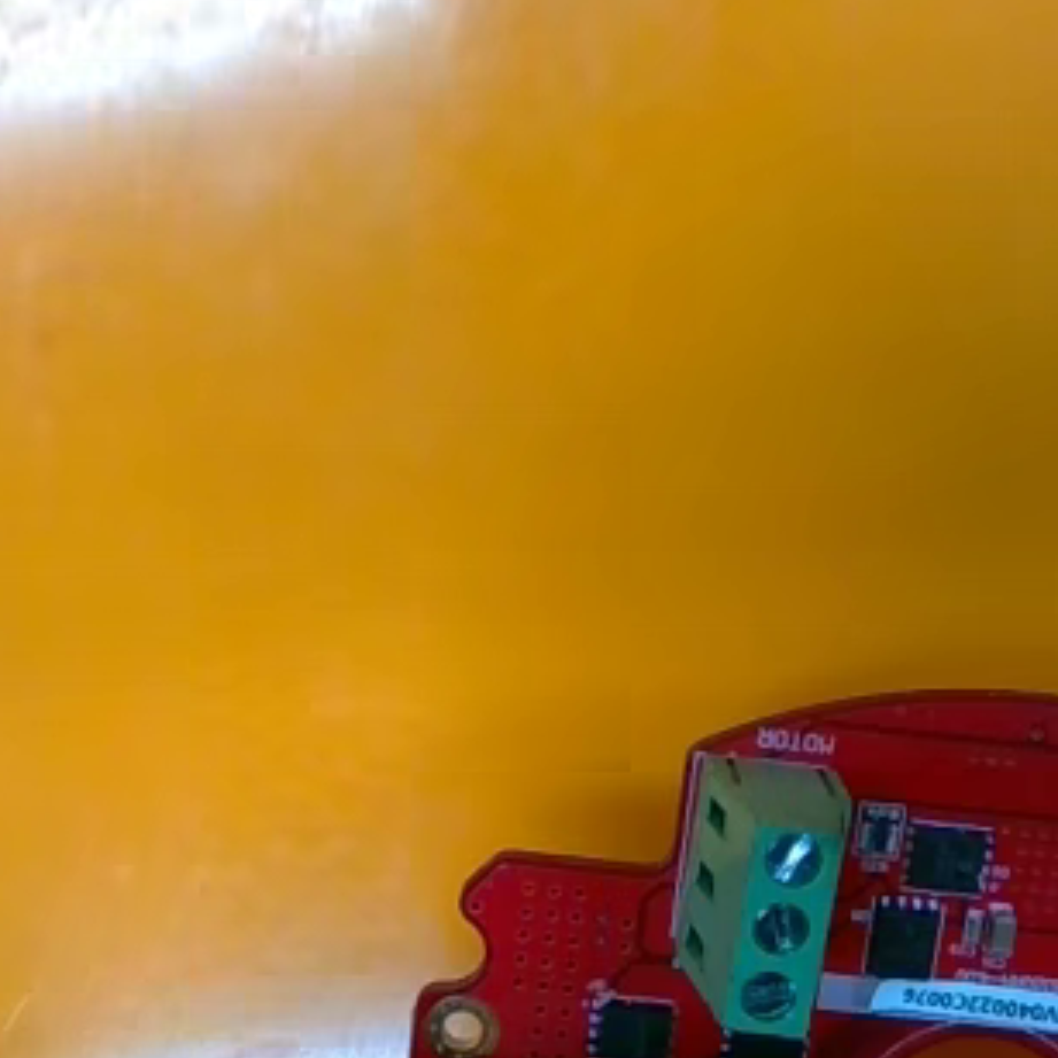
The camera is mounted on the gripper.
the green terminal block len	21mm
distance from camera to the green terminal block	103mm
